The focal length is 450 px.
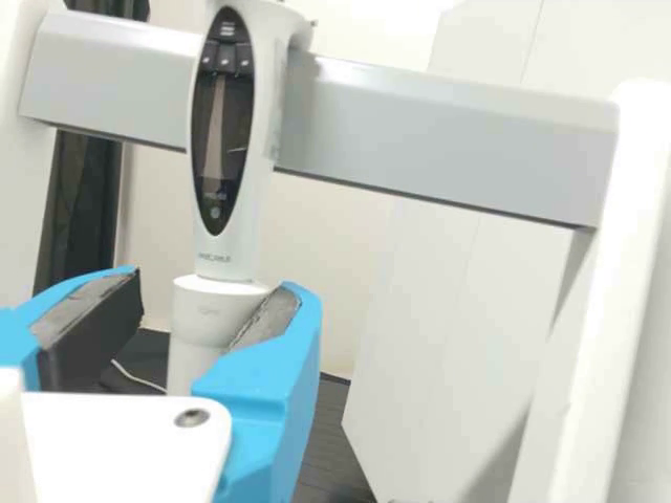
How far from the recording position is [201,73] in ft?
0.52

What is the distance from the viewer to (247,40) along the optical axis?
6.19 inches

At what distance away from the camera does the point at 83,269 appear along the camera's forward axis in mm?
1022

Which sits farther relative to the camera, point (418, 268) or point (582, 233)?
point (418, 268)

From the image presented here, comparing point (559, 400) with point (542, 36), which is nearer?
point (559, 400)

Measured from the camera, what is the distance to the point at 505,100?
0.18 metres

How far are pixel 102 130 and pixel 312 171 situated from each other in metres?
0.10

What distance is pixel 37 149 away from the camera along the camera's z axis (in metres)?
0.22

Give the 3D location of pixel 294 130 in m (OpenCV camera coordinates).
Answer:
(-0.019, -0.051, 0.192)

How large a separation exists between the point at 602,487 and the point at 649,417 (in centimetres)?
5.4

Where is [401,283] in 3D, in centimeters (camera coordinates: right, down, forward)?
(5.7, 3.0, 42.9)

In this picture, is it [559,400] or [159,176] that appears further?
[159,176]

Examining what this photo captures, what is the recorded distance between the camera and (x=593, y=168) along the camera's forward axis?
0.591ft

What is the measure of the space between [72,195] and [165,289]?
0.28 m

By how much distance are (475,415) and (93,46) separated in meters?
0.29

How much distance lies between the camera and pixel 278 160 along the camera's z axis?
0.19 meters

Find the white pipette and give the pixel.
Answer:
[233, 243]

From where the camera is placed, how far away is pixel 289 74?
0.19m
